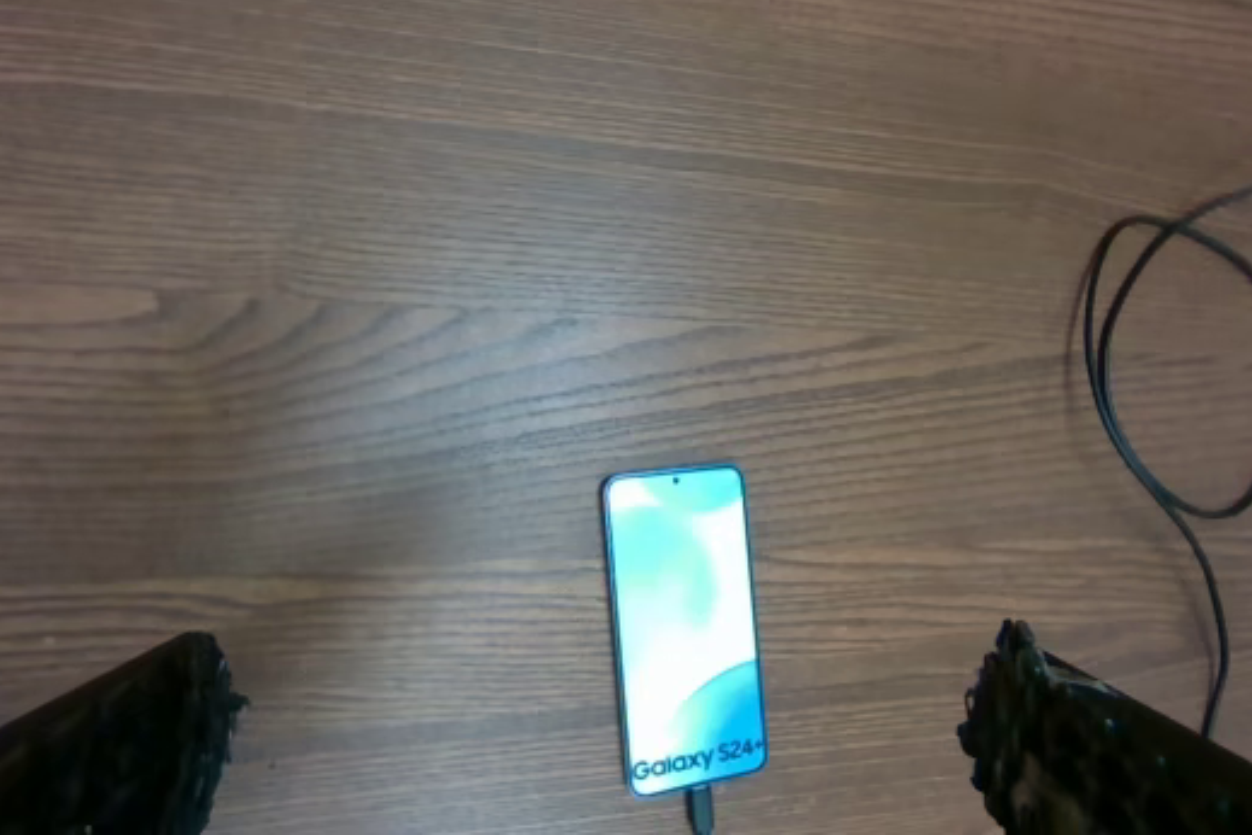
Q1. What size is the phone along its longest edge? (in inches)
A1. 6.2 in

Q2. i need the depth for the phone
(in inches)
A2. 15.6 in

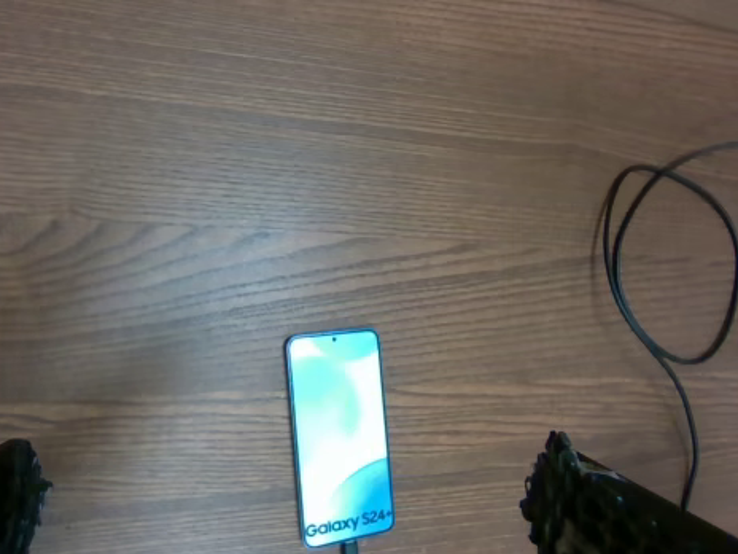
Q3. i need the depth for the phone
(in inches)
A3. 15.6 in

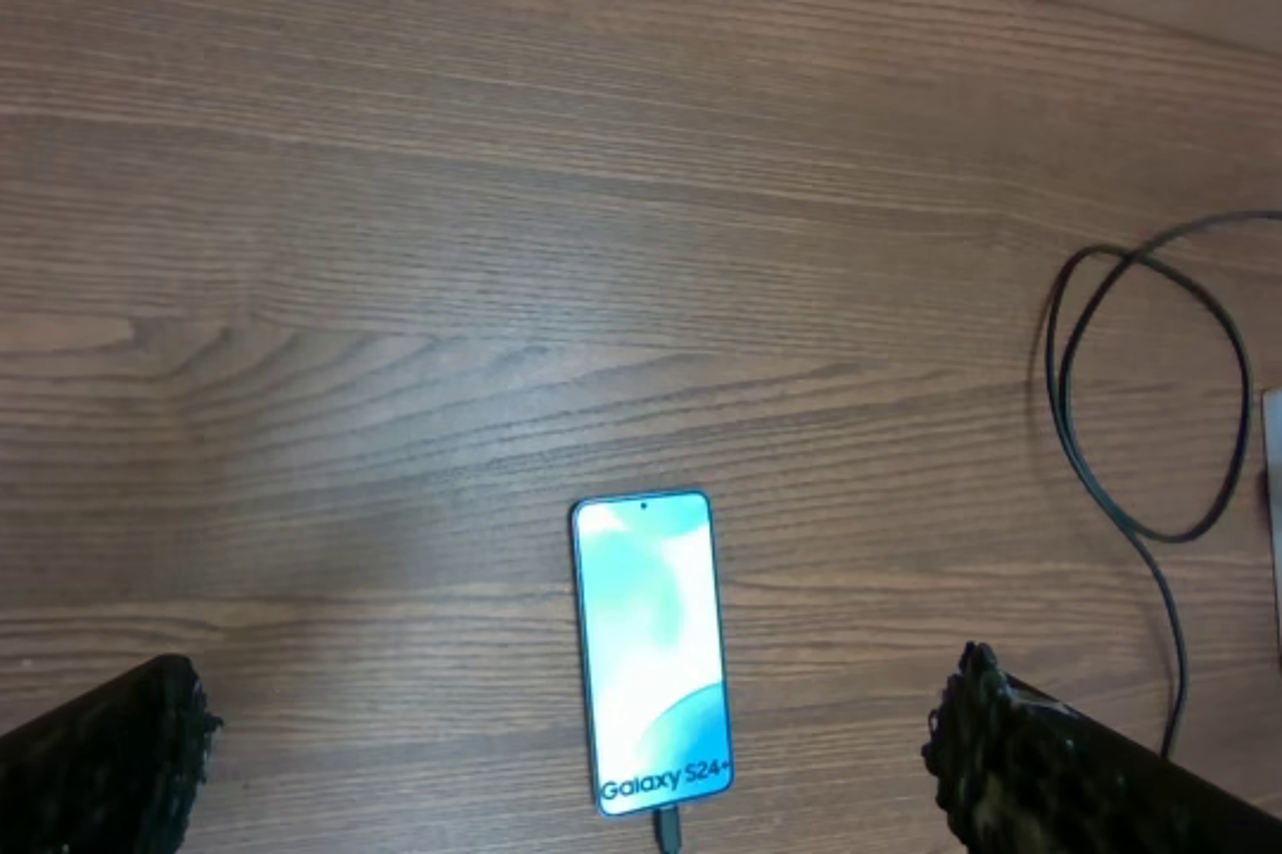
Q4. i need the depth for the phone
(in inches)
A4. 15.6 in

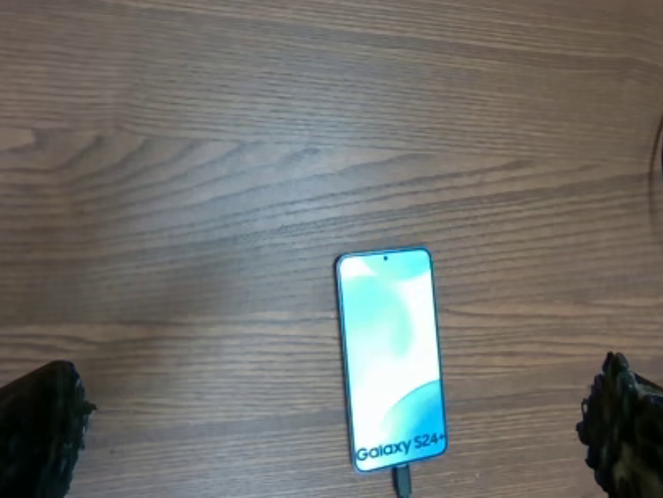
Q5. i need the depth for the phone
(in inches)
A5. 15.6 in

